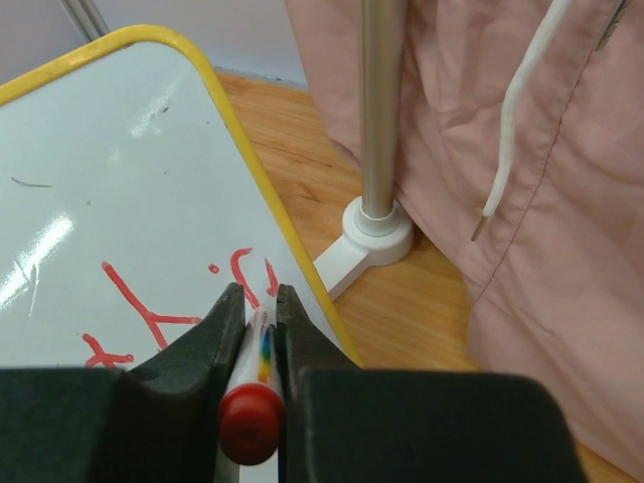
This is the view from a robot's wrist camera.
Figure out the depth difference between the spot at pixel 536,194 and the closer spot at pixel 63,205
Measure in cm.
3.5 cm
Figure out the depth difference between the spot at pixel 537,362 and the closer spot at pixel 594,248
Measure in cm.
5.8 cm
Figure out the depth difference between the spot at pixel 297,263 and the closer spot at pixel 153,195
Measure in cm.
2.8 cm
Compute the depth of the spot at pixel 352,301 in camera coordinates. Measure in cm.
34.9 cm
